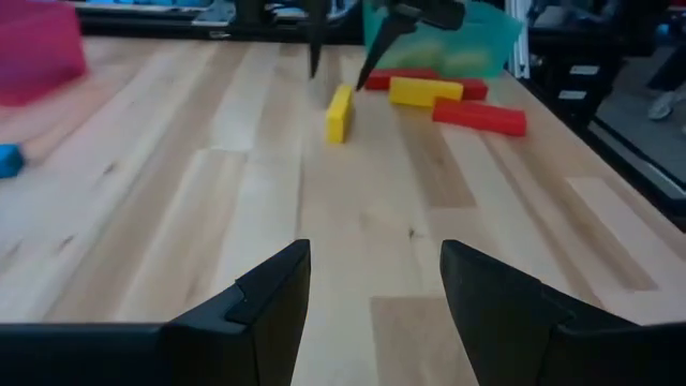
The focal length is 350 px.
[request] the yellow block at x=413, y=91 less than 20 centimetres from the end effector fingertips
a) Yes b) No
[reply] b) No
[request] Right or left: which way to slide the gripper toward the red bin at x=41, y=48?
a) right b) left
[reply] b) left
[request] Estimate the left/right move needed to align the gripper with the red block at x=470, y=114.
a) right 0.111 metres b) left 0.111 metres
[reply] a) right 0.111 metres
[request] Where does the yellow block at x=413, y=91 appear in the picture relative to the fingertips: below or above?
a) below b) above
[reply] b) above
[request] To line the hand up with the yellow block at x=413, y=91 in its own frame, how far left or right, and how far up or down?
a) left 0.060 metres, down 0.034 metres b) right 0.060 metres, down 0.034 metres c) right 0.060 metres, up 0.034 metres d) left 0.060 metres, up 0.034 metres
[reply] c) right 0.060 metres, up 0.034 metres
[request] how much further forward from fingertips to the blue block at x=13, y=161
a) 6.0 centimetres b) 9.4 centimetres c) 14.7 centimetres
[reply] c) 14.7 centimetres
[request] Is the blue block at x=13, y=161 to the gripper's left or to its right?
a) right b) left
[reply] b) left
